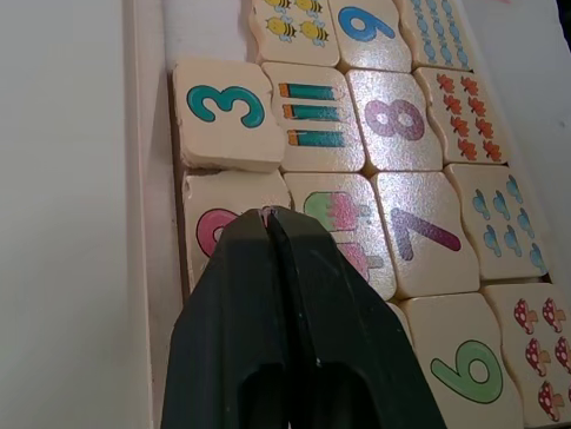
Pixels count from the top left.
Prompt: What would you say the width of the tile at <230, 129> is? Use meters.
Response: 0.027 m

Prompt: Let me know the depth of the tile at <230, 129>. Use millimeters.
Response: 124 mm

